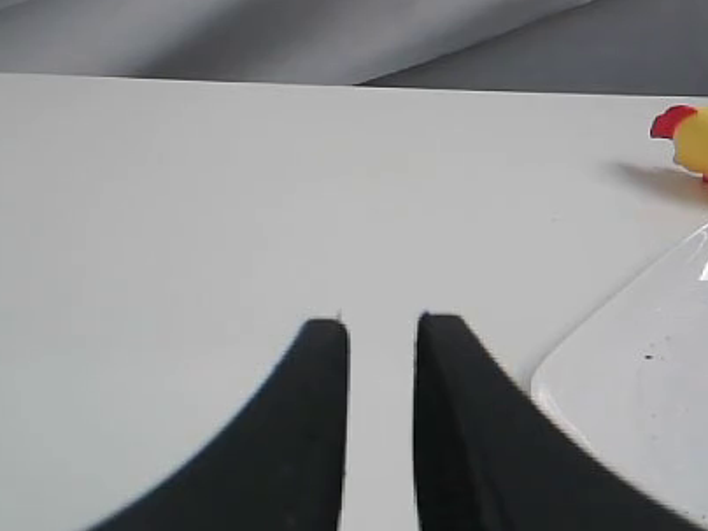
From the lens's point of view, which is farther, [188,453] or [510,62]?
[510,62]

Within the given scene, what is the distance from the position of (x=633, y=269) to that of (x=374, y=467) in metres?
0.198

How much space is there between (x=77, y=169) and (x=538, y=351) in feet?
1.062

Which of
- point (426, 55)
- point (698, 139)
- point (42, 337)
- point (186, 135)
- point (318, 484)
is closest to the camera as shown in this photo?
point (318, 484)

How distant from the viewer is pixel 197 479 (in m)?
0.077

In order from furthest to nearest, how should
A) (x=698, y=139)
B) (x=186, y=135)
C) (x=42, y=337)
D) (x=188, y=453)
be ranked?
(x=186, y=135) > (x=698, y=139) > (x=42, y=337) > (x=188, y=453)

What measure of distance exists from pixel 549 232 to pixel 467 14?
0.403 meters

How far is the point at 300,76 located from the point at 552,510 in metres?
0.850

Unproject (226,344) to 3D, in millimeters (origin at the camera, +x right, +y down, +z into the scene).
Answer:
(-61, 37, 422)

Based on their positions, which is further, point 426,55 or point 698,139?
point 426,55

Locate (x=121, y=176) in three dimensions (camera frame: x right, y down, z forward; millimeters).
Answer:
(-149, -58, 556)

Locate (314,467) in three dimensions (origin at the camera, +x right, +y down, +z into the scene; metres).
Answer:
(-0.003, 0.018, 0.079)

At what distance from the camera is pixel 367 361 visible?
0.411 meters

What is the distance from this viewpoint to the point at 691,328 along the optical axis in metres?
0.426

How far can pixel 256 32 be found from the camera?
0.859m

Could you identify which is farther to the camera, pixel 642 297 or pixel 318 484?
pixel 642 297

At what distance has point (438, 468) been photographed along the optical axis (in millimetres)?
99

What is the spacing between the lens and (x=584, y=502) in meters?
0.072

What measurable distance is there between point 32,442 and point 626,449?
9.65 inches

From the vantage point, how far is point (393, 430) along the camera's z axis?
0.376 metres

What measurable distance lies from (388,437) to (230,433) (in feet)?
0.958

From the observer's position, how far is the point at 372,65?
34.44 inches

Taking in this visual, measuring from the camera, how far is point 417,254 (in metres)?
0.482
